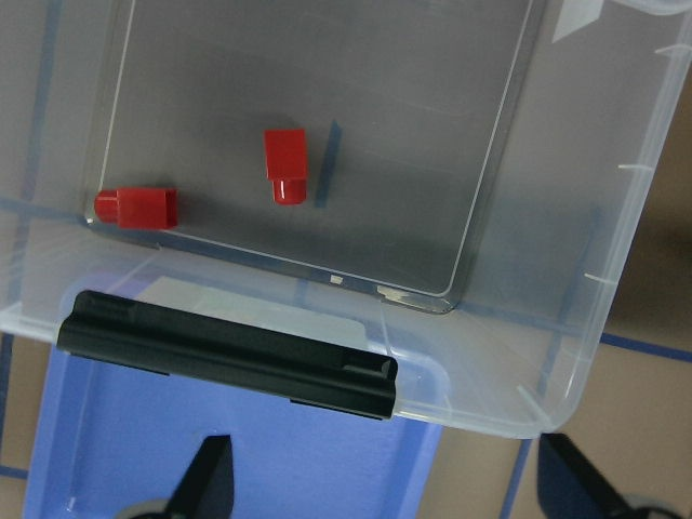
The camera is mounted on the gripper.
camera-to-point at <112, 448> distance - 17.8 inches.
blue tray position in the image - <140, 454>
